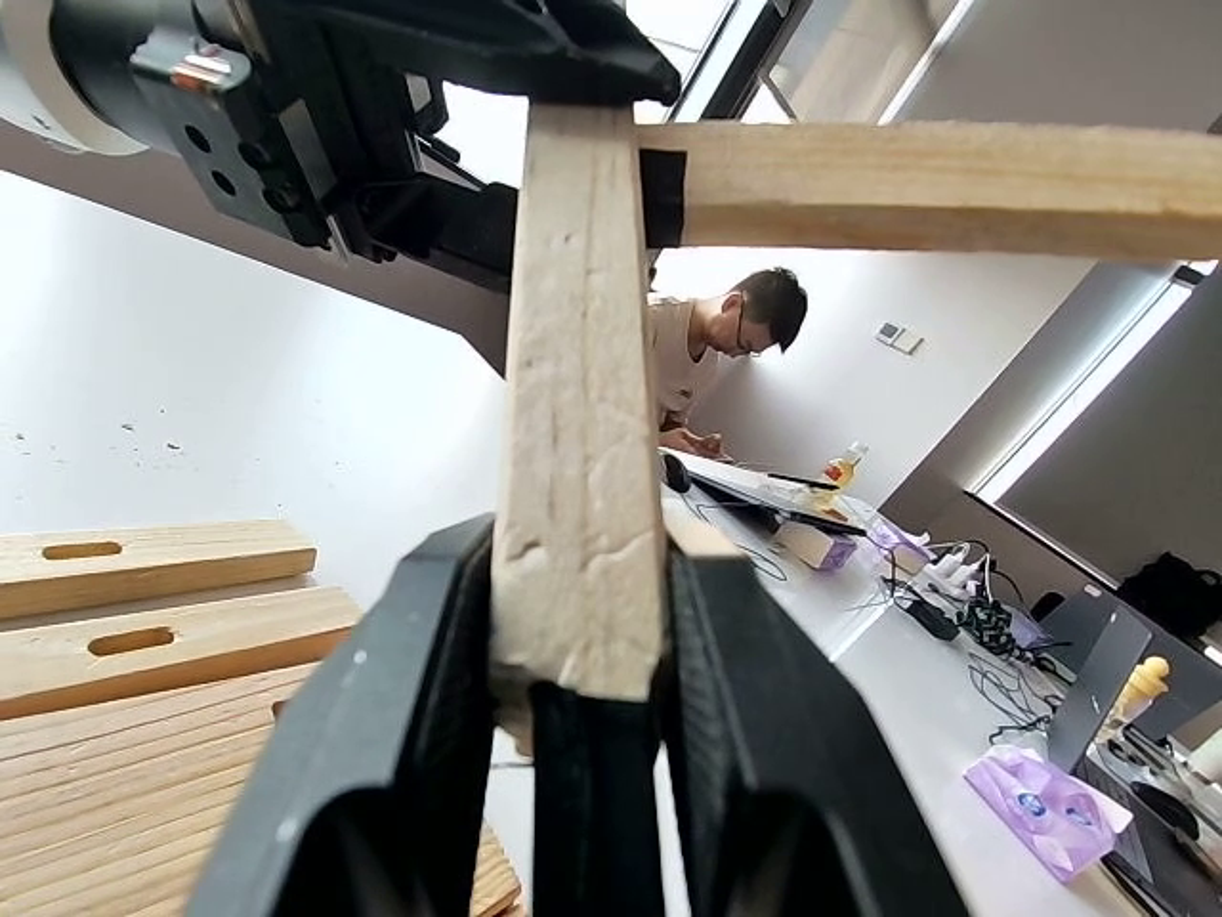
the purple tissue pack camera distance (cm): 55
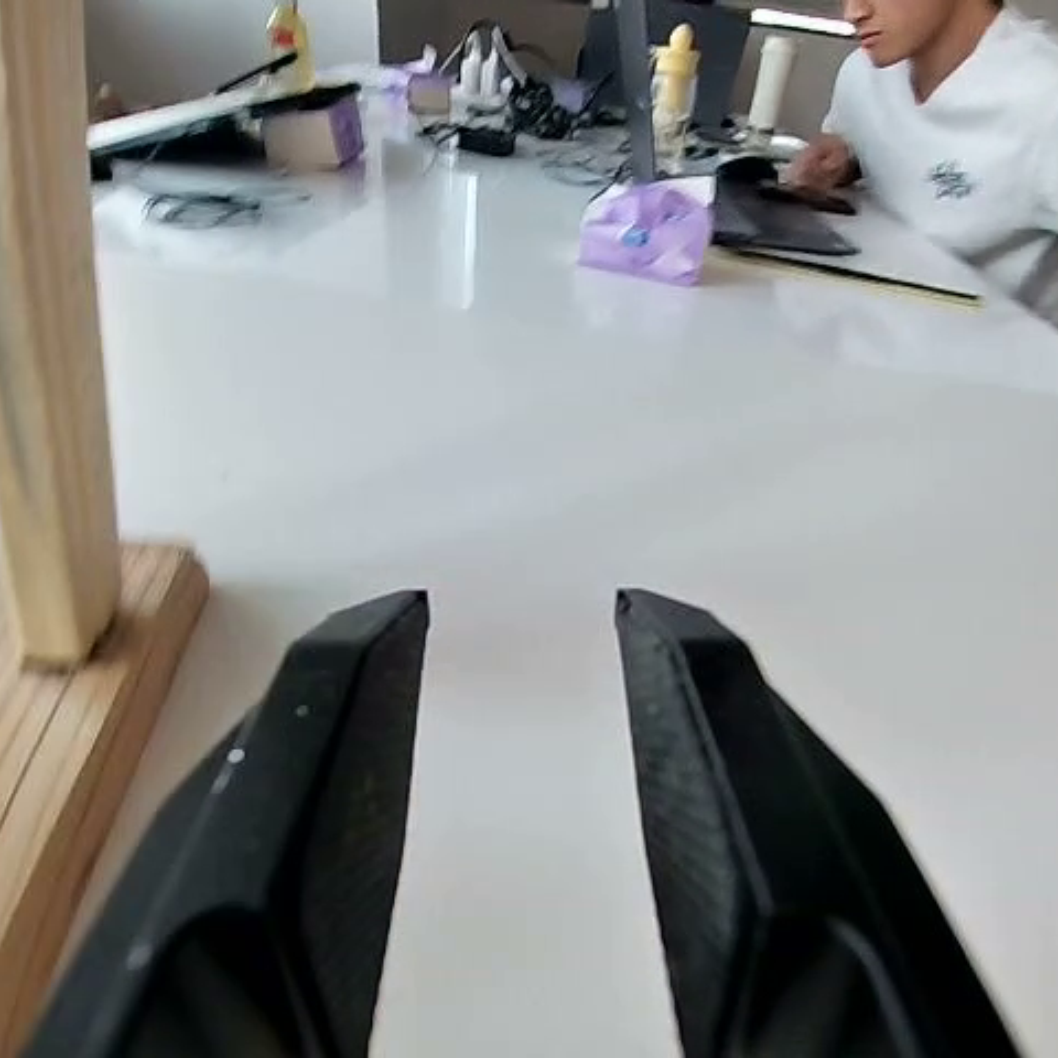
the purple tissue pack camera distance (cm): 61
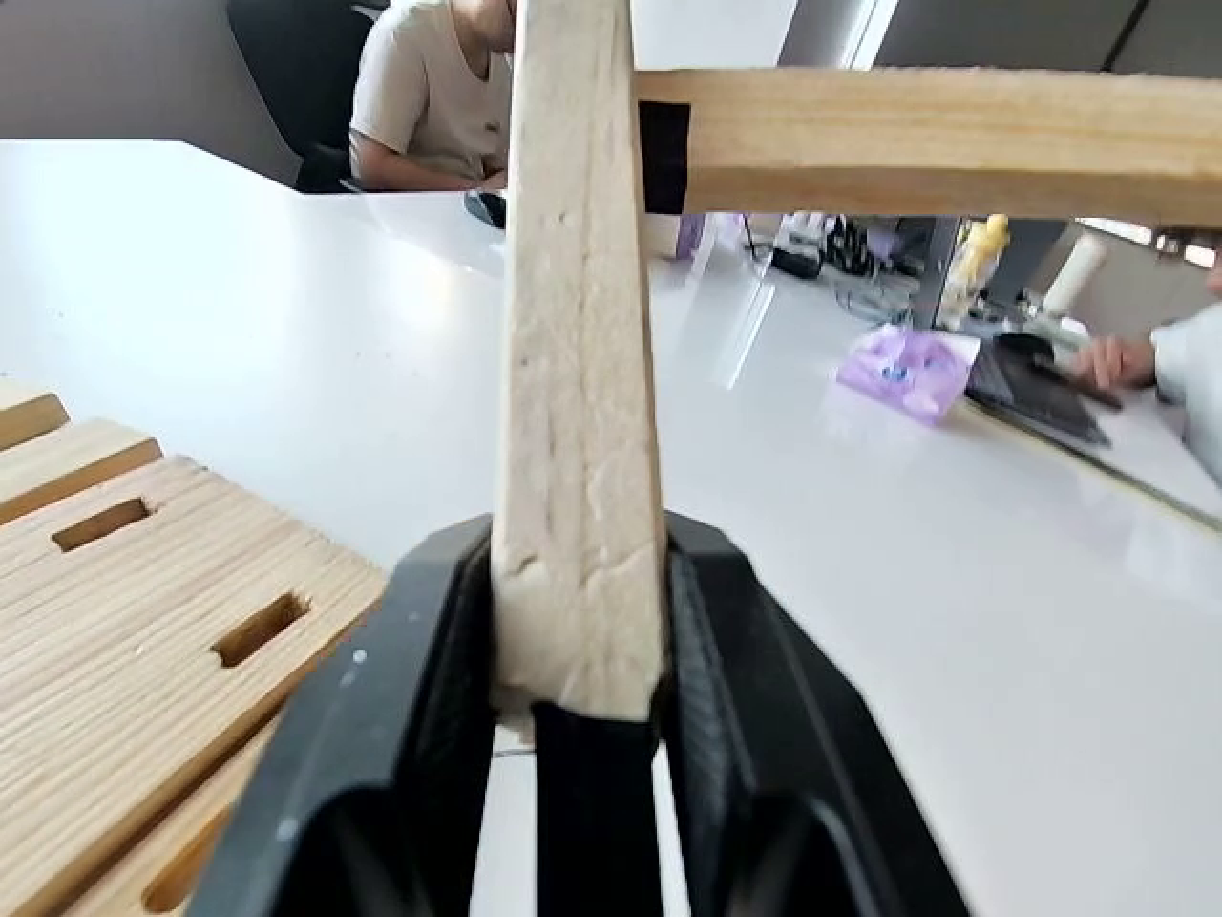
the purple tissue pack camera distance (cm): 62
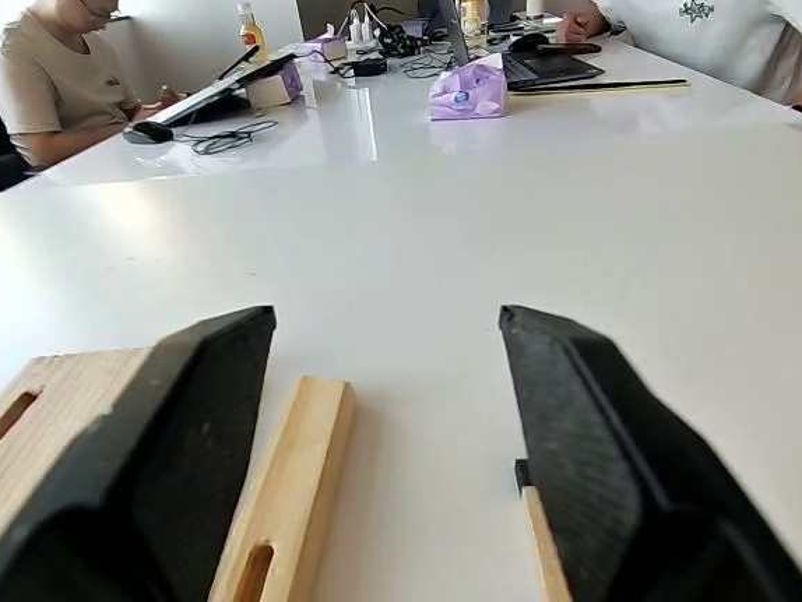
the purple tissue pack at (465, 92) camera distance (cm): 66
